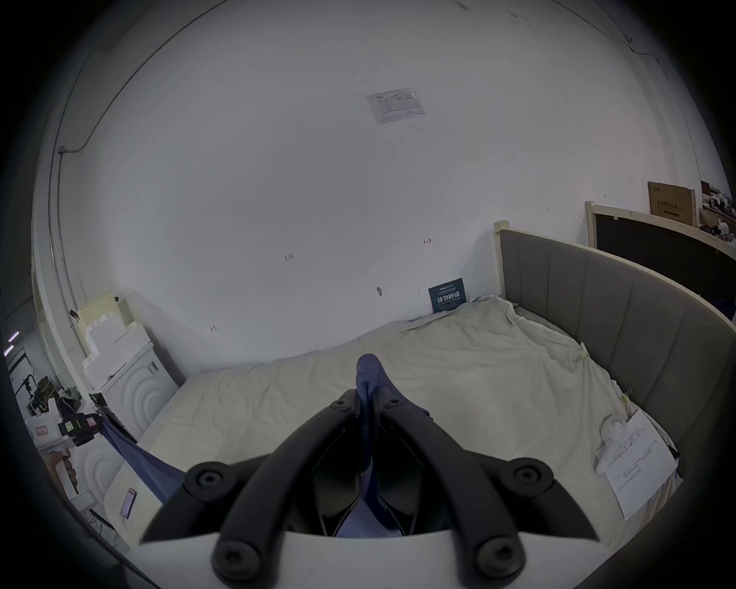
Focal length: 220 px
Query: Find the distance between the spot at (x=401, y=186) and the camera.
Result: 852 millimeters
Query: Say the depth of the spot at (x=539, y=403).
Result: 381 millimeters
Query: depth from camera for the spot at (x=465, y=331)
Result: 784 millimeters
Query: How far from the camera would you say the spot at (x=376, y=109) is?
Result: 722 millimeters
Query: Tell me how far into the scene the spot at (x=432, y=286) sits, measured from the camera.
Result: 1008 millimeters
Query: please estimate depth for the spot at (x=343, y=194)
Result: 860 millimeters
